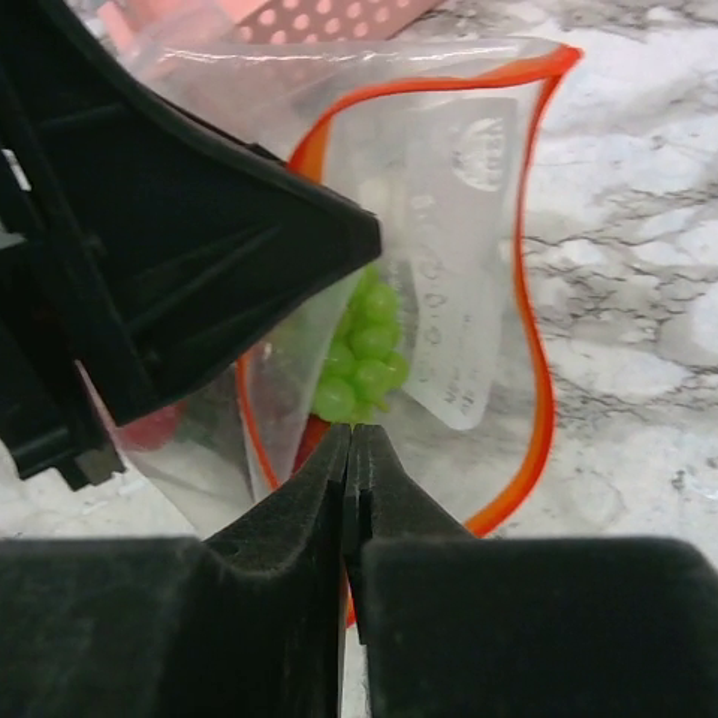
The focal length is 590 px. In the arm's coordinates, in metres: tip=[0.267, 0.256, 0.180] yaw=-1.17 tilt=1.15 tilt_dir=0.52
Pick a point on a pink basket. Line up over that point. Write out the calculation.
Pink basket: pixel (274, 26)
Where the gripper would land: (445, 474)
Error right in the image ≈ -0.070 m
Error up in the image ≈ 0.223 m
Image right, in the arm's axes = (cos(yaw), sin(yaw)) = (cos(-1.17), sin(-1.17)) = (0.390, -0.921)
Image up, in the arm's axes = (-sin(yaw), cos(yaw)) = (0.921, 0.390)
Move = error right * image right + error up * image up = -0.070 * (0.390, -0.921) + 0.223 * (0.921, 0.390) = (0.178, 0.151) m
Target = tip + move = (0.267, 0.256) + (0.178, 0.151) = (0.445, 0.407) m
Distance to move = sqrt(0.178^2 + 0.151^2) = 0.233 m
Lined up to begin with (within 0.02 m)? 0.233 >= 0.02, so no
